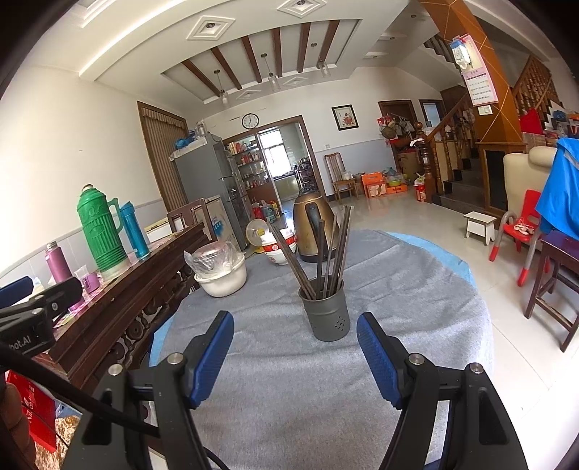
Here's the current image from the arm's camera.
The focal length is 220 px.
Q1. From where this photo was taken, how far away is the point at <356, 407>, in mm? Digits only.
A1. 247

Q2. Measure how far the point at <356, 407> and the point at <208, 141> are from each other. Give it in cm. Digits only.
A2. 328.3

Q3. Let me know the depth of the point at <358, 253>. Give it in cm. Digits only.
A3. 68.4

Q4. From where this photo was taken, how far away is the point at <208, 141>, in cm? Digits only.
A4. 267.0

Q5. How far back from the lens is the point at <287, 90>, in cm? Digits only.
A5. 382.7

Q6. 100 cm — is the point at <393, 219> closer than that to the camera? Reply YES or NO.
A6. NO.

